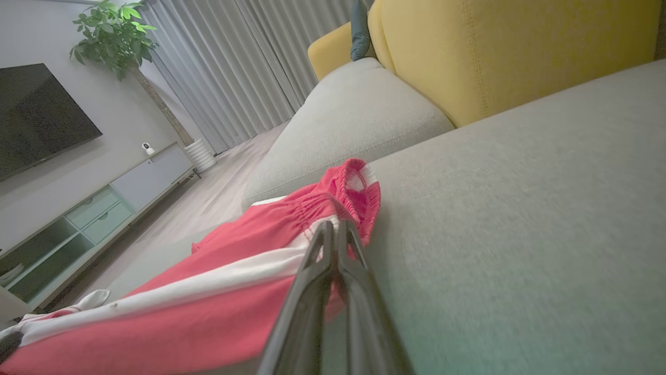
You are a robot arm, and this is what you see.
Depth to the surface at (231, 80), please. Tell me briefly.
About 11.4 ft from the camera.
Depth to the surface at (69, 258), please. Tell me briefly.
About 5.7 ft from the camera.
Depth to the surface at (265, 53), please. Tell me briefly.
About 10.8 ft from the camera.
